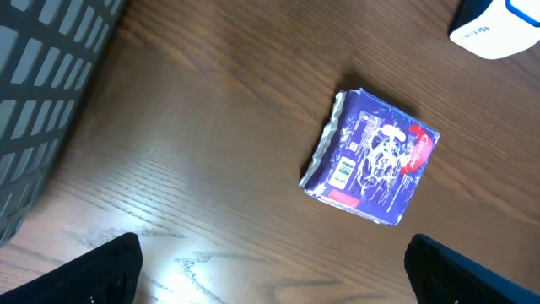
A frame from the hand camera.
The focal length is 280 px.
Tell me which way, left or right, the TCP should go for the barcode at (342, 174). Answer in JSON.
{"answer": "right"}
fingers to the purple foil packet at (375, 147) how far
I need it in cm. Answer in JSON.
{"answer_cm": 23.8}
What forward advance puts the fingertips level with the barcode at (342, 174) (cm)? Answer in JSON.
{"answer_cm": 18.5}
